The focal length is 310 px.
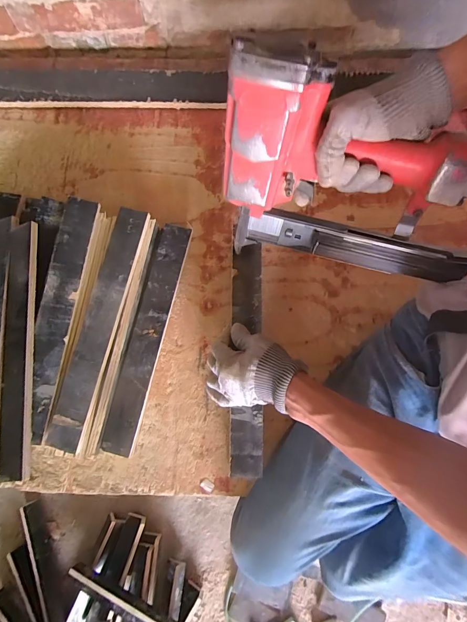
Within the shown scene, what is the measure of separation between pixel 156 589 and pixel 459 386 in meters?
1.179

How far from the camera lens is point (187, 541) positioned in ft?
3.672

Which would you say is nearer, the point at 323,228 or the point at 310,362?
the point at 323,228

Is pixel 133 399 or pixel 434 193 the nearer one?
pixel 434 193

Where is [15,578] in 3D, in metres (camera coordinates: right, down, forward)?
(-0.740, 0.904, 1.084)

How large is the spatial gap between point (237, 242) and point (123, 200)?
0.276 metres

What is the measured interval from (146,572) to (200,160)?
1.266m

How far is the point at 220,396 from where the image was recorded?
45.4 centimetres

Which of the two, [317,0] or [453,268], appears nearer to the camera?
[453,268]

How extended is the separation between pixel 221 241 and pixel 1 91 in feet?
1.705

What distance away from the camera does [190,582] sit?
1096 millimetres

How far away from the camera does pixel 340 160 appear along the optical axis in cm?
30.0

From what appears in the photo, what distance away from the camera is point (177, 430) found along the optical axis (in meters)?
0.517

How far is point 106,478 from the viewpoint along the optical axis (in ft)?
1.675

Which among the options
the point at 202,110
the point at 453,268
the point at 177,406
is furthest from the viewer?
the point at 202,110

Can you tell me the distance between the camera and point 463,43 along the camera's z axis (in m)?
0.257

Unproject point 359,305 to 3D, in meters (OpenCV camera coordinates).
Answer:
(0.218, -0.011, 0.549)

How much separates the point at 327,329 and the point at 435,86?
36.0cm

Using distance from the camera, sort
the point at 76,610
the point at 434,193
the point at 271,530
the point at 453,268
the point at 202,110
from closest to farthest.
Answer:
1. the point at 434,193
2. the point at 453,268
3. the point at 271,530
4. the point at 202,110
5. the point at 76,610

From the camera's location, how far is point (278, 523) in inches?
17.36

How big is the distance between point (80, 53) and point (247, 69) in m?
0.605

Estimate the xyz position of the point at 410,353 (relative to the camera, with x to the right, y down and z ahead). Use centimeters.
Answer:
(23.1, 5.4, 41.6)

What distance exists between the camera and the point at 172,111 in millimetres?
592
